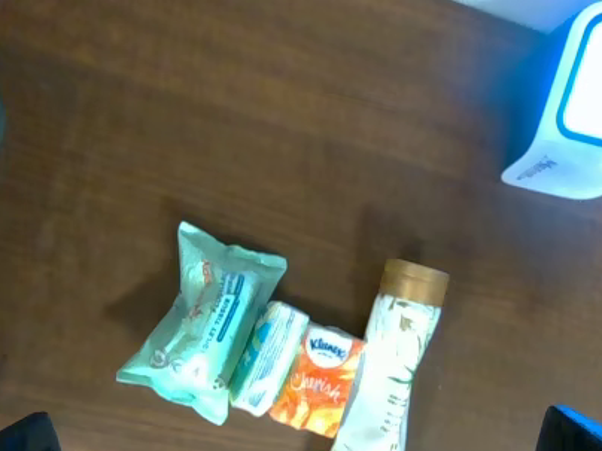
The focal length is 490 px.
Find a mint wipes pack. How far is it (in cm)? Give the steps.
Position in the image: (184, 363)
Opposite edges: (170, 399), (235, 246)
Apparent span = √((235 − 170)² + (399 − 246)²) = 166 px
True span ≈ 11.7 cm
Depth = focal length × true span / apparent span = 490 × 11.7 / 166 = 34.5 cm
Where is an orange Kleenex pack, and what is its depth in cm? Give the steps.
Position in the image: (316, 392)
Opposite edges: (300, 428), (339, 331)
Apparent span = √((339 − 300)² + (428 − 331)²) = 105 px
True span ≈ 7.4 cm
Depth = focal length × true span / apparent span = 490 × 7.4 / 105 = 34.5 cm
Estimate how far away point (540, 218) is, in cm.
41.1
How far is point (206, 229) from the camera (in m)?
0.372
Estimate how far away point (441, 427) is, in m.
0.388
